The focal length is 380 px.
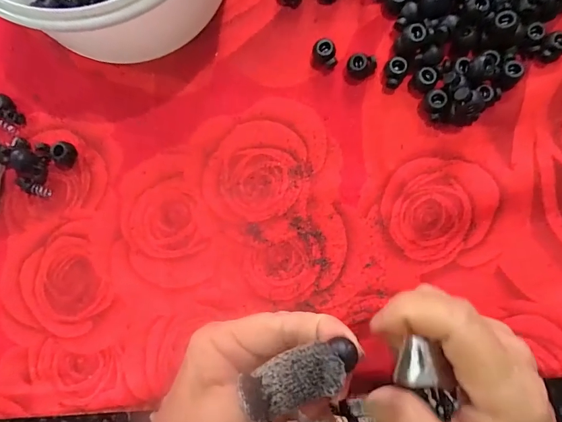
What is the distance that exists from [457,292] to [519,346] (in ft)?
0.23

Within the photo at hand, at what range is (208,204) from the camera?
0.26 metres

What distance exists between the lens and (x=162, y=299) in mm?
250

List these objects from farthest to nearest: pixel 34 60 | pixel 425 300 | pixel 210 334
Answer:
pixel 34 60, pixel 210 334, pixel 425 300

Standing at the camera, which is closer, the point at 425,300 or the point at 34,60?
the point at 425,300

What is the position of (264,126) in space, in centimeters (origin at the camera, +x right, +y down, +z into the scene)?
(-1.2, -5.9, 26.3)

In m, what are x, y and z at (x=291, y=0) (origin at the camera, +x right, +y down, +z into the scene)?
(0.007, -0.147, 0.264)

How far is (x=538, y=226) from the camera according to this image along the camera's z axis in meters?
0.24

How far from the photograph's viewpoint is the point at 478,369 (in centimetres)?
15.4

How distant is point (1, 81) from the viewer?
0.27 metres

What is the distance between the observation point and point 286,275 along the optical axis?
0.25 m

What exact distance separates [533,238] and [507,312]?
51 mm

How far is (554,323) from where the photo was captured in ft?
0.76

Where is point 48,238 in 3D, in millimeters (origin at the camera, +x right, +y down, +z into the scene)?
(-160, 19, 260)

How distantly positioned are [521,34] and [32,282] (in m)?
0.36

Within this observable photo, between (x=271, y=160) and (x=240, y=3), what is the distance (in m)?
0.11

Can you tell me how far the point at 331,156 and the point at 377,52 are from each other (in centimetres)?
7.7

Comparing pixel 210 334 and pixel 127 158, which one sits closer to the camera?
pixel 210 334

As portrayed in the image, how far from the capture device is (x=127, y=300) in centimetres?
25.2

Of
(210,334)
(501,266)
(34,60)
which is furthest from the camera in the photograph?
(34,60)

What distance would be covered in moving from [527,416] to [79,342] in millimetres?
255

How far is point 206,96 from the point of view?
26.6 cm

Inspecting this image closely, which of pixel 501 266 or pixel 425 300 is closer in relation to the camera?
pixel 425 300
